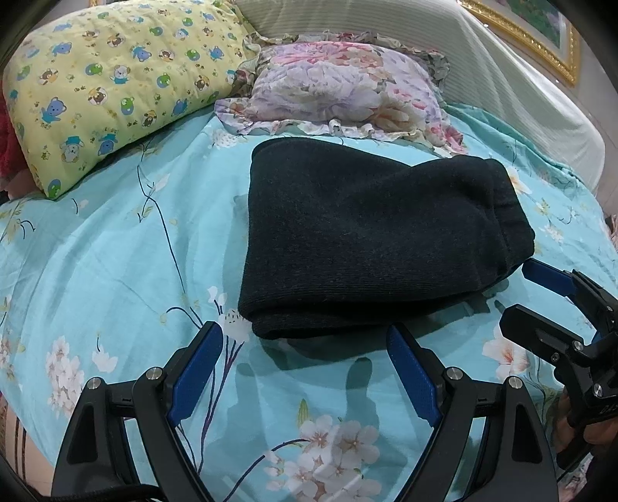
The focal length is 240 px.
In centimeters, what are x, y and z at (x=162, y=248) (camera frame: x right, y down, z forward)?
(-11.5, -0.8, 16.9)

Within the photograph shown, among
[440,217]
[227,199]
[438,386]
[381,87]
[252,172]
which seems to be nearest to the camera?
[438,386]

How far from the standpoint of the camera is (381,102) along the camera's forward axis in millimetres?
327

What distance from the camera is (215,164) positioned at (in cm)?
26.6

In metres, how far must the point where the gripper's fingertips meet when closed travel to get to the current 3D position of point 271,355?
0.030

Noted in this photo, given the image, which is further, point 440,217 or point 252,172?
point 252,172

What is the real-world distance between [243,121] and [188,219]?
9.47 inches

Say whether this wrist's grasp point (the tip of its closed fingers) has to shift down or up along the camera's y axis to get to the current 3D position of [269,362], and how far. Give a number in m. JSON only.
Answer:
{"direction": "down", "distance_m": 0.026}

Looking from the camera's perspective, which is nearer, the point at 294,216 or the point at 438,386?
the point at 438,386

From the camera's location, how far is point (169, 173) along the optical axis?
22.5cm

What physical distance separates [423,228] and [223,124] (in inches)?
13.23

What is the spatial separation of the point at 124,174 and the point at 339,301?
1.022 ft

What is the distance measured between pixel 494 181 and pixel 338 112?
0.938ft

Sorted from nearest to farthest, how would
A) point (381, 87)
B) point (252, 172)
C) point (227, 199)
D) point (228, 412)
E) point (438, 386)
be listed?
point (438, 386), point (228, 412), point (252, 172), point (227, 199), point (381, 87)

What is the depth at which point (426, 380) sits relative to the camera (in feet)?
0.226

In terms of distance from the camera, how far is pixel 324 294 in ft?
0.318

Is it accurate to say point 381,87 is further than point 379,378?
Yes

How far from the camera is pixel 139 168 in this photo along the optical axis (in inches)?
9.62

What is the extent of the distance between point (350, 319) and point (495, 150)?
583mm

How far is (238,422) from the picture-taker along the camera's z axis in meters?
0.105

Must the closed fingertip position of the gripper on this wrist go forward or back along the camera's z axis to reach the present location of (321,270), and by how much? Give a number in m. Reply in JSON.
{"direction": "back", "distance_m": 0.030}

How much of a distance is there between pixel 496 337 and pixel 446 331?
5.6cm

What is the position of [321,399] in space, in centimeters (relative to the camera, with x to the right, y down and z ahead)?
(1.0, 7.9, 11.7)

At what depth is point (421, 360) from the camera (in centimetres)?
7.9

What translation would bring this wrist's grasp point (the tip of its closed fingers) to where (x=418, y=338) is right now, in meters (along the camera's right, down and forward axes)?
(0.079, 0.020, 0.014)

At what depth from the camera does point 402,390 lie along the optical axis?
0.119 metres

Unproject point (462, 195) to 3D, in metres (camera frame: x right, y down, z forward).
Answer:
(0.121, -0.048, 0.148)
